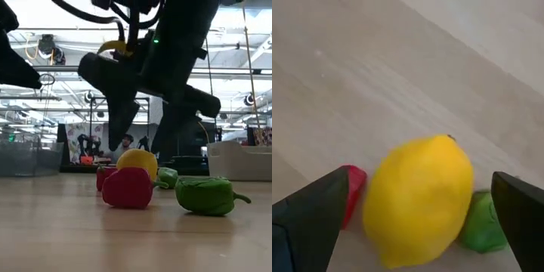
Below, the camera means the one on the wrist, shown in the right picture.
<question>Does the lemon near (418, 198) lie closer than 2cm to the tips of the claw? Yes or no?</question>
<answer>Yes.</answer>
